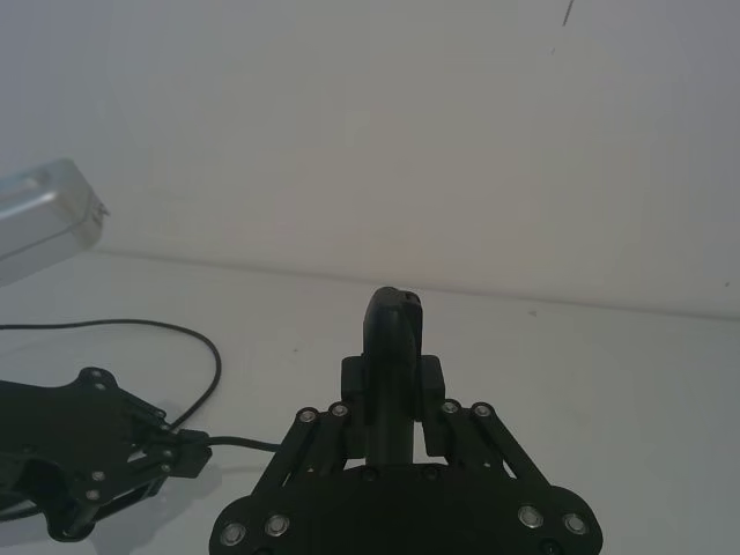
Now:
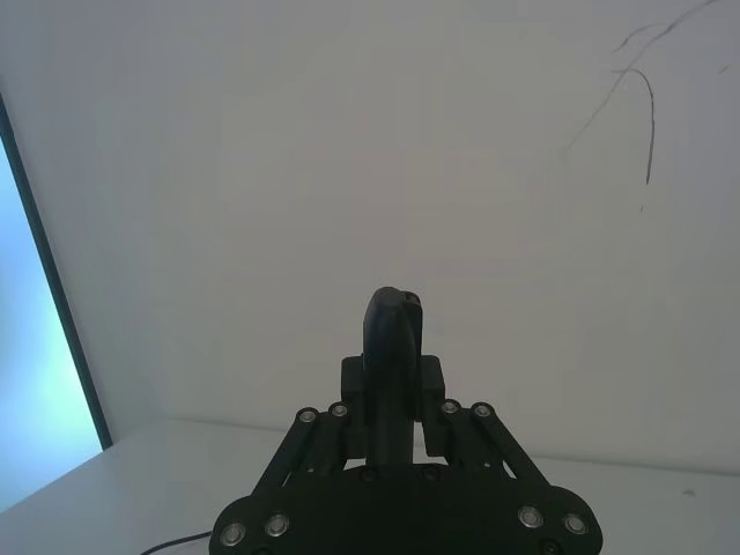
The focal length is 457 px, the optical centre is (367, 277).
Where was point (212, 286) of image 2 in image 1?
[85, 61]
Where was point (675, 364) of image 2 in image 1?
[550, 210]
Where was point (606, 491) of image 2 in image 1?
[474, 311]
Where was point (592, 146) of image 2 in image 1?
out of view
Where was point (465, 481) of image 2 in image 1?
on the gripper
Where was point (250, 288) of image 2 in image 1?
[137, 72]
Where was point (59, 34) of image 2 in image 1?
out of view
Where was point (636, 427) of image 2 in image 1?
[505, 264]
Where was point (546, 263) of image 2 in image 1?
[466, 92]
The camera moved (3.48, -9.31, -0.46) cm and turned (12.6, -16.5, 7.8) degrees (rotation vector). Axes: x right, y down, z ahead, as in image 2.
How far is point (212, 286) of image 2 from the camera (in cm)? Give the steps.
In image 1: (85, 61)
Lens distortion: small
Without the rotation = (85, 61) rotated by (-12.6, 16.5, -7.8) degrees = (239, 216)
Parallax in y = 216 − 286 = -70 px
Pixels from centre = 216 − 277 = -61 px
Depth = (focal length × move down − pixels from centre × move ahead) / parallax = (457 × (-9.31) − (-61) × (-0.46)) / (-70) = (-4254.67 − 28.06) / (-70) = -4282.73 / (-70) = 61.2 cm
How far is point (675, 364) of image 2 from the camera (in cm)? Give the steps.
In image 1: (550, 210)
Lens distortion: small
Without the rotation = (550, 210) rotated by (-12.6, 16.5, -7.8) degrees = (717, 270)
Parallax in y = 270 − 364 = -94 px
Pixels from centre = 270 − 277 = -7 px
Depth = (focal length × move down − pixels from centre × move ahead) / parallax = (457 × (-9.31) − (-7) × (-0.46)) / (-94) = (-4254.67 − 3.22) / (-94) = -4257.89 / (-94) = 45.3 cm
